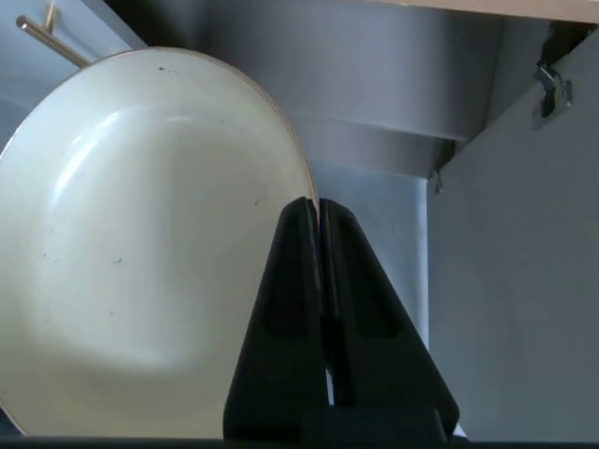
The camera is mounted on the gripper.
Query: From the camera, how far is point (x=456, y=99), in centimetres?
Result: ~56.8 cm
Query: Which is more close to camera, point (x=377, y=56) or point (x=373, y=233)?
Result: point (x=377, y=56)
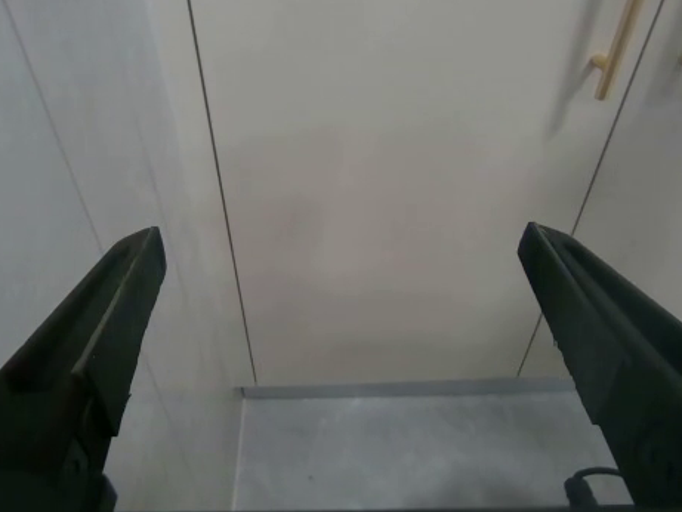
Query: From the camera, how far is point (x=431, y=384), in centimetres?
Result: ~79.1 cm
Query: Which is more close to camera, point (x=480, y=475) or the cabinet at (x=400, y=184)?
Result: the cabinet at (x=400, y=184)
